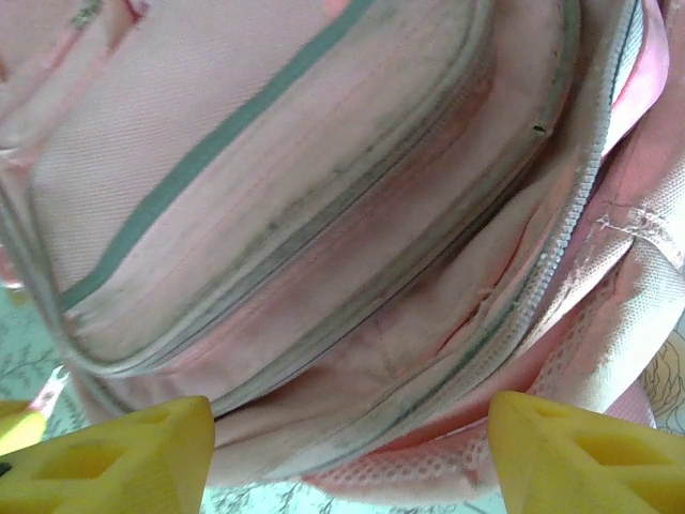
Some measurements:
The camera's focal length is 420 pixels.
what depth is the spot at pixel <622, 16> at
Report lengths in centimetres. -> It's about 10.2 cm away.
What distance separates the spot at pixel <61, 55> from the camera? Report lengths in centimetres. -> I'd estimate 21.3 cm.
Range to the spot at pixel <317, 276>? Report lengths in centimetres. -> Somewhere near 14.3 cm.
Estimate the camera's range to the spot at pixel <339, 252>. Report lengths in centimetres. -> The camera is 14.1 cm from the spot at pixel <339, 252>.
